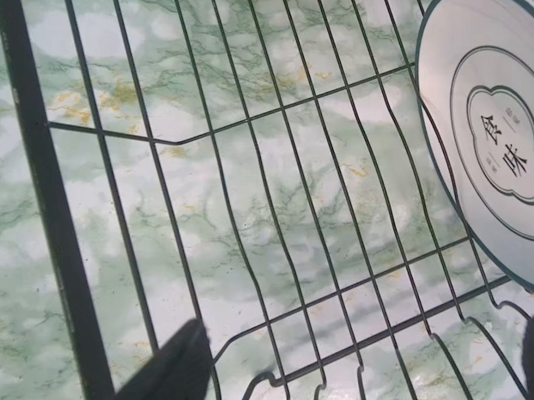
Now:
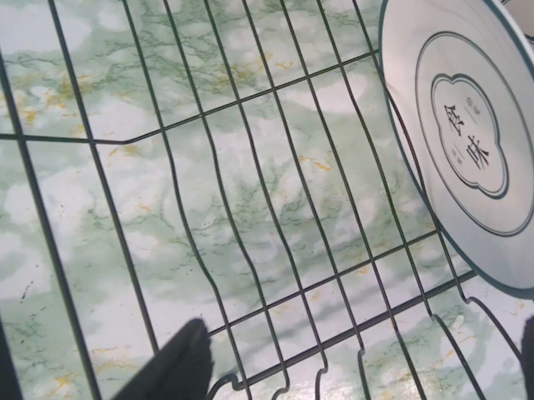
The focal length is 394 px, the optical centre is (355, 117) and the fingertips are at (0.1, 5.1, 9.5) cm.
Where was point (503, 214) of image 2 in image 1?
out of view
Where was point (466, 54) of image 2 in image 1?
[507, 66]
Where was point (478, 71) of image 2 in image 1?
[519, 82]
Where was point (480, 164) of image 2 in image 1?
[516, 172]
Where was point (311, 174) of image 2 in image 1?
[347, 179]
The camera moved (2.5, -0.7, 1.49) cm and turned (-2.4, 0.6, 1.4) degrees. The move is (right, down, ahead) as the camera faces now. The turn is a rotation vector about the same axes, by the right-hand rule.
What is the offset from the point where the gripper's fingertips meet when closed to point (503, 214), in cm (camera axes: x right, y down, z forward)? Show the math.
Same point in image 1: out of view, so can't triangulate
Depth ≈ 20.3 cm
Right of the camera ≈ 7.6 cm
Down from the camera ≈ 4.7 cm
From the fingertips = (right, down, depth) − fingertips = (7.6, 4.7, 20.3) − (0.1, 5.1, 9.5) = (7.5, -0.4, 10.8) cm
Between the fingers? no
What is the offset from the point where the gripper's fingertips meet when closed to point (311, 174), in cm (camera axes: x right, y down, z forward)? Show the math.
Same point in image 1: (347, 179)
Lens distortion: small
With the camera's turn undone = (347, 179) rotated by (2.4, -0.6, -1.4) degrees = (344, 162)
Disparity in x = 344 − 311 = 33 px
Pixels from centre = 344 − 355 = -11 px
Depth = (focal length × move right − pixels from centre × move ahead) / disparity = (394 × 2.5 − (-11) × 1.49) / 33 = (985 − (-16.39)) / 33 = 1001.39 / 33 = 30.3 cm
Right of the camera ≈ -3.4 cm
Down from the camera ≈ 4.1 cm
From the fingertips = (right, down, depth) − fingertips = (-3.4, 4.1, 30.3) − (0.1, 5.1, 9.5) = (-3.5, -1.0, 20.8) cm
Between the fingers? no
